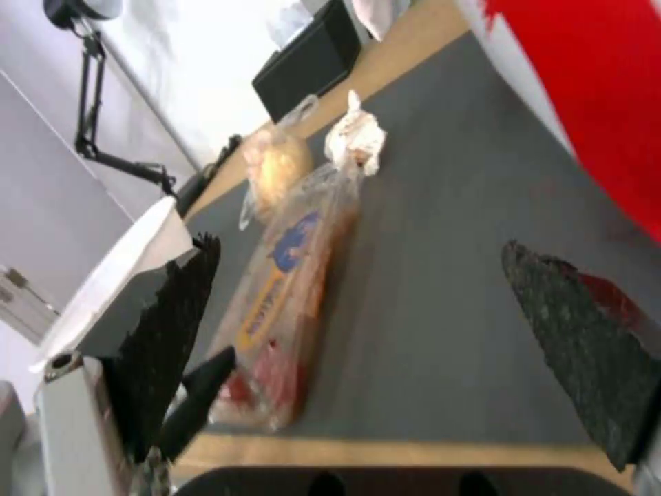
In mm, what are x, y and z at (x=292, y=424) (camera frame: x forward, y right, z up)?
(235, -27, -91)

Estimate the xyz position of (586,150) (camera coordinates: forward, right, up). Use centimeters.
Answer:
(14.3, 10.9, 3.2)

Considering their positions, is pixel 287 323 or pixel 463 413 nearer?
pixel 463 413

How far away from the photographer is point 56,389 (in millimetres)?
63

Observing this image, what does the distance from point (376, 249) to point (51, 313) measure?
1081 millimetres

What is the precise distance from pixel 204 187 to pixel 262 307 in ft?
2.364

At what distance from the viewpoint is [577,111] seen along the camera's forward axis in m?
0.133

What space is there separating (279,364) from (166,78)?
37.15 inches

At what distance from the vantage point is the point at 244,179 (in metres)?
0.694

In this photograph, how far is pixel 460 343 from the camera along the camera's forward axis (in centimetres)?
19.0

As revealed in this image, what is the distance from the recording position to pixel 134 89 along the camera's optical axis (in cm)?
99.1

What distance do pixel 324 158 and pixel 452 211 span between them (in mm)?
244

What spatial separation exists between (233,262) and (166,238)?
87 mm

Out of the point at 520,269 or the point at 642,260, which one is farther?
the point at 642,260

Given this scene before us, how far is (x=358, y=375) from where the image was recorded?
22.3 centimetres

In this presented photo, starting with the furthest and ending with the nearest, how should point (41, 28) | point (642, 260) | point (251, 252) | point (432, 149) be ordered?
point (41, 28) → point (251, 252) → point (432, 149) → point (642, 260)

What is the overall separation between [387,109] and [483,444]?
343 mm

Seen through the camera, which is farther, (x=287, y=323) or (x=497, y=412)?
(x=287, y=323)

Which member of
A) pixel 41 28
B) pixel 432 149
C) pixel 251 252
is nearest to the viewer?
pixel 432 149

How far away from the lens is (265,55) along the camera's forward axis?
83.0cm

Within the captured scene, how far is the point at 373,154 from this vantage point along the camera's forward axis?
361mm

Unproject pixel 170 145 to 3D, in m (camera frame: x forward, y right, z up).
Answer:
(1.070, -0.516, 0.250)

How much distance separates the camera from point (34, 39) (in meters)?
0.924
